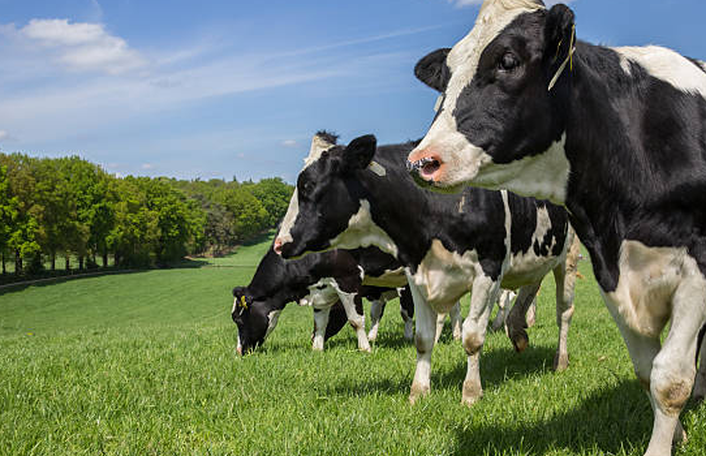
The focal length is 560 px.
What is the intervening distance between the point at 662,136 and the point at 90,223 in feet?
218

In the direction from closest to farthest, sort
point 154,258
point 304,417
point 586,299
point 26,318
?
point 304,417 < point 586,299 < point 26,318 < point 154,258

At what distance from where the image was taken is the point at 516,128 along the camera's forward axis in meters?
2.88

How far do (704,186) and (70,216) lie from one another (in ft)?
211

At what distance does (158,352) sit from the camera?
8254mm

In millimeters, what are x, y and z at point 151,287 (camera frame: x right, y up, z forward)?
(-17793, -5247, 49426)

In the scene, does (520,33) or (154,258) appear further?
(154,258)

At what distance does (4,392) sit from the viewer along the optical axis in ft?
17.1

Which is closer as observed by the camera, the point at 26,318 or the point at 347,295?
the point at 347,295

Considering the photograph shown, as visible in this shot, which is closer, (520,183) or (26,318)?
(520,183)

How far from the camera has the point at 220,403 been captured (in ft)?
16.4

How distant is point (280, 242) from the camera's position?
607cm

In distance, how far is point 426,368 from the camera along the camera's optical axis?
5.49 meters

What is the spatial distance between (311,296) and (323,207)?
4603 mm

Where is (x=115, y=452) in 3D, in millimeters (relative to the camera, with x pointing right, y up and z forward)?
(-1487, -1407, 3497)

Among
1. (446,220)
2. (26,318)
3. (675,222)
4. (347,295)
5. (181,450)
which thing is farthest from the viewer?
(26,318)

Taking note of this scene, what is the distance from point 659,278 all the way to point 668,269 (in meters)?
0.06

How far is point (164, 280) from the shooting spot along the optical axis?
53430 millimetres

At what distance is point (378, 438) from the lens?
3645 millimetres

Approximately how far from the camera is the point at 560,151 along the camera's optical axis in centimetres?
305

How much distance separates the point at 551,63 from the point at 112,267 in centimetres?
7150

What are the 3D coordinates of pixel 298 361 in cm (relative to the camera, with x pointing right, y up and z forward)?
(-72, -179, 745)

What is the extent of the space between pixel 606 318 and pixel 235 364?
7.88 meters
